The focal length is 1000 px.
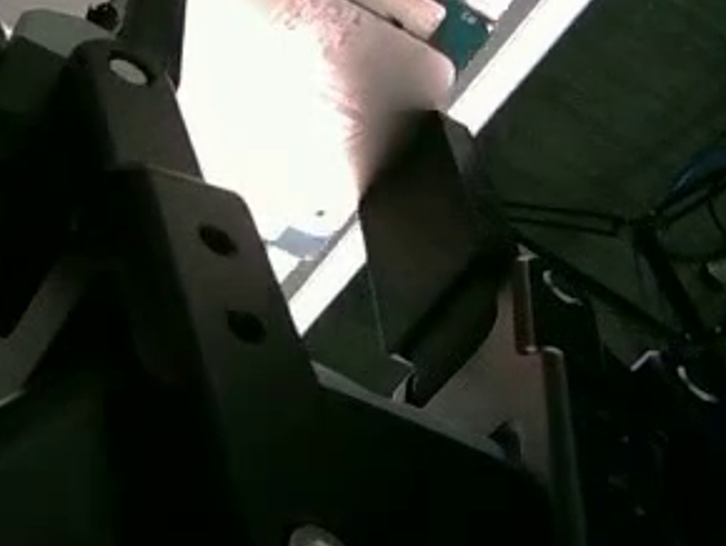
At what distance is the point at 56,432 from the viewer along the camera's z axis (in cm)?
7.4

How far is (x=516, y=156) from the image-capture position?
4.501 ft

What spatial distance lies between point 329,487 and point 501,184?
1.349 meters

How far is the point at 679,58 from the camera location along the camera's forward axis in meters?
1.305

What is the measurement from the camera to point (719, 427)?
117 millimetres

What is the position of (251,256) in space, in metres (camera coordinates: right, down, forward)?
(-0.010, -0.001, 0.089)

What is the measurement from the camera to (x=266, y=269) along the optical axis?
3.51 inches

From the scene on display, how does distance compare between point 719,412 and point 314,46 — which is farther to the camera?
point 314,46

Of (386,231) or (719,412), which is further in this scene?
(386,231)

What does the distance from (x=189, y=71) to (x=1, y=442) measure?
0.269ft

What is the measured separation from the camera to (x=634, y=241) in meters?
1.342

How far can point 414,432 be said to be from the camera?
9.3cm

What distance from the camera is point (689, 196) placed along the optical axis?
51.62 inches

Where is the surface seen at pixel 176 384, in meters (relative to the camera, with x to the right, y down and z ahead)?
(-0.014, 0.008, 0.076)

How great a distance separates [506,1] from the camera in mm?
332

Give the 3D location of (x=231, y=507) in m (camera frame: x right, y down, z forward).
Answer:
(-0.009, 0.015, 0.067)

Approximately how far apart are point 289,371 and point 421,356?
0.061 meters

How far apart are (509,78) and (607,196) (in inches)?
44.08

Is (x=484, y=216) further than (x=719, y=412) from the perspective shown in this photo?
Yes

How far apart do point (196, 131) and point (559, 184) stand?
51.16 inches
